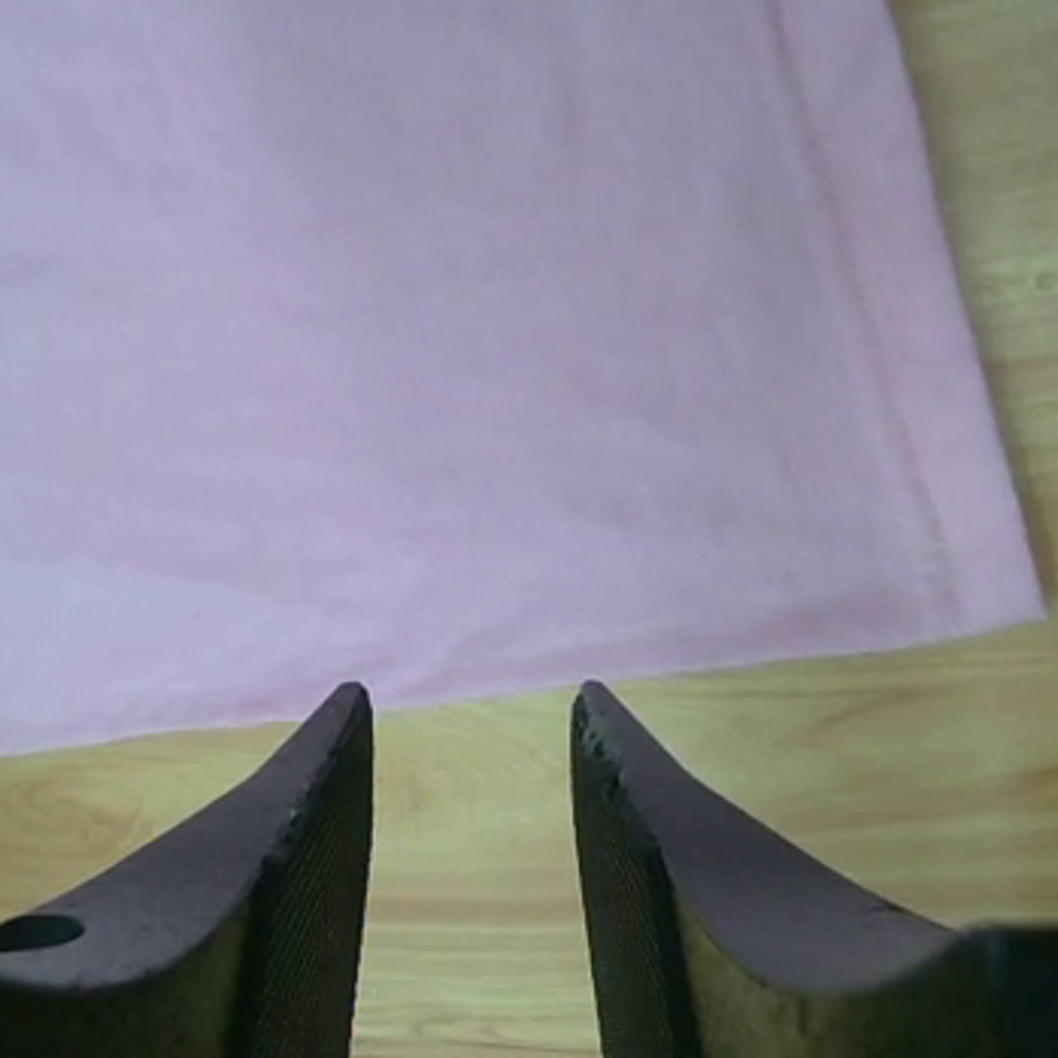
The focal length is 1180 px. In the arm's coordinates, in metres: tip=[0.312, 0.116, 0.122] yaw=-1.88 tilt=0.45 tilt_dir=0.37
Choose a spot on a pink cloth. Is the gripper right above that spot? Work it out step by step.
Pink cloth: at (134, 277)
Where the gripper would land: (628, 397)
Offset right in the picture ≈ -0.109 m
Offset up in the picture ≈ 0.017 m
Picture right, in the arm's axes = (cos(yaw), sin(yaw)) = (cos(-1.88), sin(-1.88)) = (-0.304, -0.953)
Picture up, in the arm's axes = (-sin(yaw), cos(yaw)) = (0.953, -0.304)
Move = offset right · picture right + offset up · picture up = -0.109 · (-0.304, -0.953) + 0.017 · (0.953, -0.304) = (0.049, 0.099) m
New position = tip + move = (0.312, 0.116) + (0.049, 0.099) = (0.361, 0.215) m
Distance to move = √(0.049² + 0.099²) = 0.110 m
Lined up (within 0.02 m)? 0.110 ≥ 0.02, so no
